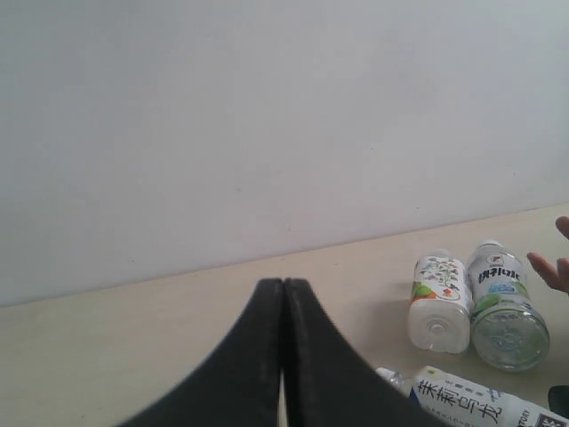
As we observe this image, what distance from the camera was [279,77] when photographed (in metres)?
0.656

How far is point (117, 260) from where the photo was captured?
2.227ft

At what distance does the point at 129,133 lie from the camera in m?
0.622

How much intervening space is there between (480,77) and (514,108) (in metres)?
0.099

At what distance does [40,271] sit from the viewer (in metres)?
0.652

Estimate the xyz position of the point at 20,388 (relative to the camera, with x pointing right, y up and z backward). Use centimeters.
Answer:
(-28.3, -20.9, -47.6)

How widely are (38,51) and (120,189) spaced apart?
20.7cm

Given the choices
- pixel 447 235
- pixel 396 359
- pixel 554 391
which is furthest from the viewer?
pixel 447 235

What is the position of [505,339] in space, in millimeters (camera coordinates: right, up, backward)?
(217, -142, -432)

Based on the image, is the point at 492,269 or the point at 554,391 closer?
the point at 554,391

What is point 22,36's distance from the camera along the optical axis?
1.793 feet

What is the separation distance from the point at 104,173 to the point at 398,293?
450mm

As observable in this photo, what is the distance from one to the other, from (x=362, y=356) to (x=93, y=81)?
1.585 ft

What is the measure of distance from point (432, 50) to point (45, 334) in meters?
0.699

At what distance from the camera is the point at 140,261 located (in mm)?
690

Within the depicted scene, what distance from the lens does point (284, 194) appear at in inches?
28.42

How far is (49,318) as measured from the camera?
0.613 metres

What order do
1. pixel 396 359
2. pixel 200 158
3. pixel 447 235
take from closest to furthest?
pixel 396 359 < pixel 200 158 < pixel 447 235

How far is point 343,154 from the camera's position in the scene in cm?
72.9

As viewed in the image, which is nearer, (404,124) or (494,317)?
(494,317)

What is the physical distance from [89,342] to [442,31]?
0.680m

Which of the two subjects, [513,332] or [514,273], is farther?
[514,273]

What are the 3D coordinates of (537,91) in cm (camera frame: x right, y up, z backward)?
(45.6, 18.4, -79.3)
